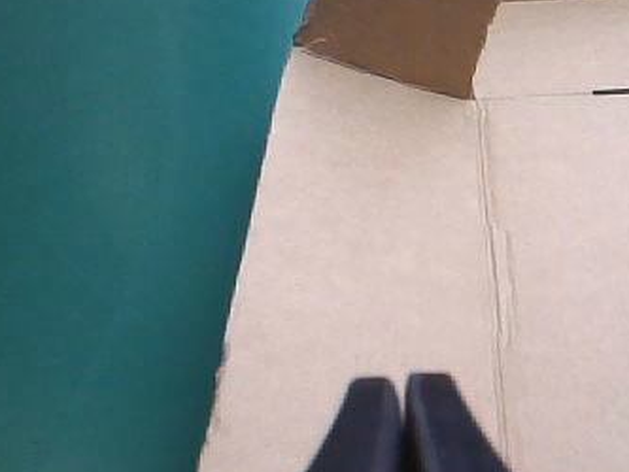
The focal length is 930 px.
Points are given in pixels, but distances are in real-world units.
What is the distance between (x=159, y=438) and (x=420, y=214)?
0.142 meters

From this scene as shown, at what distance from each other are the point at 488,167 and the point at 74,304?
19.3 cm

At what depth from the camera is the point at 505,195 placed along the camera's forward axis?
0.417 metres

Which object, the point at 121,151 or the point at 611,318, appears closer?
the point at 611,318

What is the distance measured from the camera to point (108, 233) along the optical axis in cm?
43.5

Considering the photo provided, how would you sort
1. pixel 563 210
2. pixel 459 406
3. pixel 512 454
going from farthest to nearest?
1. pixel 563 210
2. pixel 512 454
3. pixel 459 406

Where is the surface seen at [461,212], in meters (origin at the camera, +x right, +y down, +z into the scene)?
(0.066, -0.010, 0.412)

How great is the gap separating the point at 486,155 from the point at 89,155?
0.199m

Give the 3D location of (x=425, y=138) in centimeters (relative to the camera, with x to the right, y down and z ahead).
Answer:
(5.4, -4.7, 44.5)

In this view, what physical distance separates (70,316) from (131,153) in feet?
0.366

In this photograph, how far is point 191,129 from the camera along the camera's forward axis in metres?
0.490

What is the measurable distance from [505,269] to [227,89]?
0.206m

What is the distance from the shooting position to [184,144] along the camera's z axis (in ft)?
1.577

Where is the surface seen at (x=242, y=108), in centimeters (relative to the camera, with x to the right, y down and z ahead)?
(-3.8, -6.8, 49.8)

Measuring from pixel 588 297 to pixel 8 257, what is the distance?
25.2cm

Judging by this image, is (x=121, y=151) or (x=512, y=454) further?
(x=121, y=151)

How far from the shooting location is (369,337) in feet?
1.136

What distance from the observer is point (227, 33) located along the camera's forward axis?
0.562 m

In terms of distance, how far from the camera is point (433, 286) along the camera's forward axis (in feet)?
1.244

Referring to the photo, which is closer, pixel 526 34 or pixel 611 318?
pixel 611 318

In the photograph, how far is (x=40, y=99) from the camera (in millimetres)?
531

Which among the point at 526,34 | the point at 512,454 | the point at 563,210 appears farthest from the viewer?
the point at 526,34

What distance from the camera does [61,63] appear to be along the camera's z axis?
55.8 centimetres
